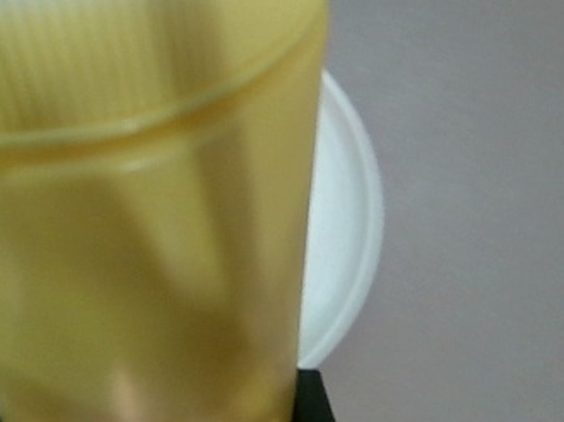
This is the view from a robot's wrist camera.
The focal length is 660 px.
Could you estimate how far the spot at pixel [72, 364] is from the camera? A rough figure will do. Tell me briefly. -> The spot at pixel [72, 364] sits about 0.09 m away.
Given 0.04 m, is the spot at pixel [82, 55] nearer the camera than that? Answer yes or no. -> no
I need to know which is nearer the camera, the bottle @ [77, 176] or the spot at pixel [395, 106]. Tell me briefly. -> That would be the bottle @ [77, 176].
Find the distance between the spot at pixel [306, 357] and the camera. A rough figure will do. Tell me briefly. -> The depth is 0.33 m.
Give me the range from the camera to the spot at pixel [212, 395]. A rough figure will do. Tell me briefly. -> I'd estimate 0.10 m.
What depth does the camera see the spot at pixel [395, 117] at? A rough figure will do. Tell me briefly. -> 0.33 m.
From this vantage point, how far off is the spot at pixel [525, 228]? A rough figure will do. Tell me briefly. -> It's 0.35 m away.
